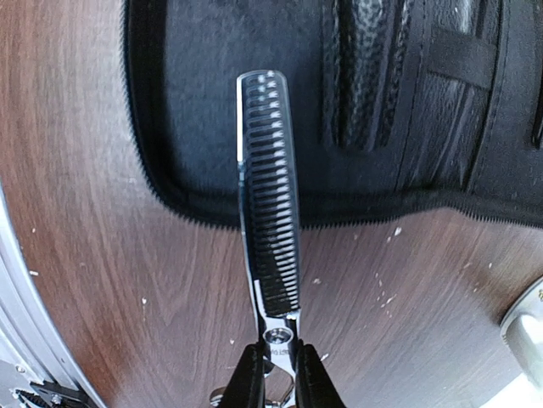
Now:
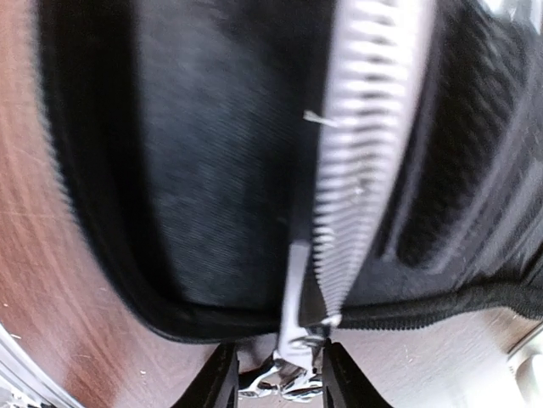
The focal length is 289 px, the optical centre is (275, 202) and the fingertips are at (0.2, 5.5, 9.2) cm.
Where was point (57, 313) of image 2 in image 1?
[79, 228]
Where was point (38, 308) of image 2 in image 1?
[63, 226]
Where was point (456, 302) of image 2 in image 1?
[401, 200]
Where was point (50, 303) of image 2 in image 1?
[75, 217]
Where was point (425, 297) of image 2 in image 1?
[373, 193]
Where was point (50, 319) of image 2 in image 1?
[71, 237]
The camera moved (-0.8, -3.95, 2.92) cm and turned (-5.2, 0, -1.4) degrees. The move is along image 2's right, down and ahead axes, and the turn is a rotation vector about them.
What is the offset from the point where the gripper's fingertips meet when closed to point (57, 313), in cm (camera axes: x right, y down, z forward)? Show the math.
Same point in image 1: (79, 228)
Lens distortion: too large to triangulate
Estimated depth: about 7.6 cm
Right of the camera: about -7.7 cm
Down from the camera: about 3.9 cm
From the fingertips = (right, down, depth) - fingertips = (-7.7, 3.9, 7.6) - (0.2, 5.5, 9.2) = (-7.9, -1.6, -1.6) cm
If I closed now, would that point be between the fingertips? no
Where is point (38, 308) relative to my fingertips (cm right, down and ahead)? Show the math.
Same point in image 1: (63, 226)
Lens distortion: too large to triangulate
Estimated depth: about 7.5 cm
Right of the camera: about -8.6 cm
Down from the camera: about 3.9 cm
From the fingertips = (right, down, depth) - fingertips = (-8.6, 3.9, 7.5) - (0.2, 5.5, 9.2) = (-8.8, -1.6, -1.7) cm
If I closed now, would that point be between the fingertips? no
